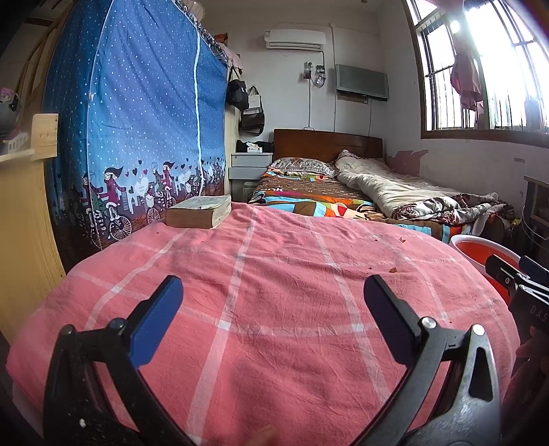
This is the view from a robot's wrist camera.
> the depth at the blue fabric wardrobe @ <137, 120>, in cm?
63.0 cm.
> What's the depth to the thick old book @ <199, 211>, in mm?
327 mm.
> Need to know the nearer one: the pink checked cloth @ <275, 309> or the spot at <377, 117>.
The pink checked cloth @ <275, 309>.
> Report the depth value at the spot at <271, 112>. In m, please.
2.473 m.
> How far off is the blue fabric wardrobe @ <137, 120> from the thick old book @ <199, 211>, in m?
0.622 m.
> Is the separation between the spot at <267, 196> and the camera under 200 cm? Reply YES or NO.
YES.
